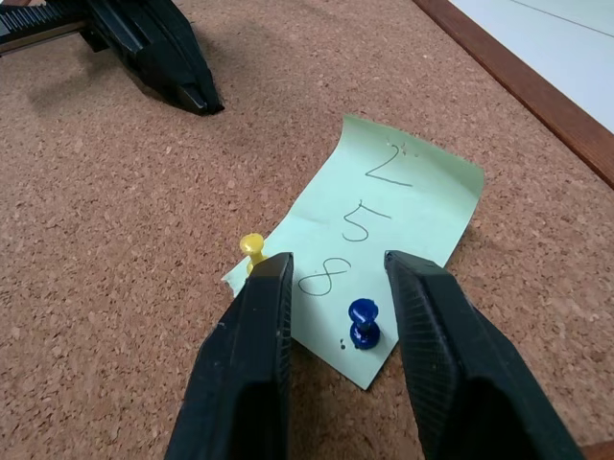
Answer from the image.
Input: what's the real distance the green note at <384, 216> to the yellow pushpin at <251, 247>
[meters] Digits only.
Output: 0.047
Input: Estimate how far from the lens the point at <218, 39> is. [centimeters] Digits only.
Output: 21.5
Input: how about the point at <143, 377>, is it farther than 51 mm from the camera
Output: yes
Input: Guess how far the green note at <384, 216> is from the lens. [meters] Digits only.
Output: 0.123
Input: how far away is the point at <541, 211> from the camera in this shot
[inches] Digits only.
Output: 4.8
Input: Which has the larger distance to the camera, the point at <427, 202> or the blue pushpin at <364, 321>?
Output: point at <427, 202>
